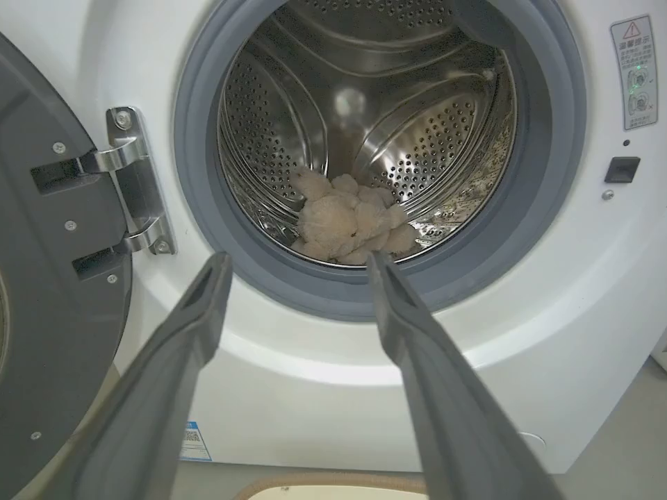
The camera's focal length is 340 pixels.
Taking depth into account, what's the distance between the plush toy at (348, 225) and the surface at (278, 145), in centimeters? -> 17.8 cm.
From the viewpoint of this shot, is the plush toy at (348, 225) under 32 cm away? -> No.
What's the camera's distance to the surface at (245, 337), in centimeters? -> 39.9 cm.
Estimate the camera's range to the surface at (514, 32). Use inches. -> 9.8 in.
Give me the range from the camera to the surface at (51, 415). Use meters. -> 0.278 m.
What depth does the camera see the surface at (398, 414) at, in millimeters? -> 435 mm.
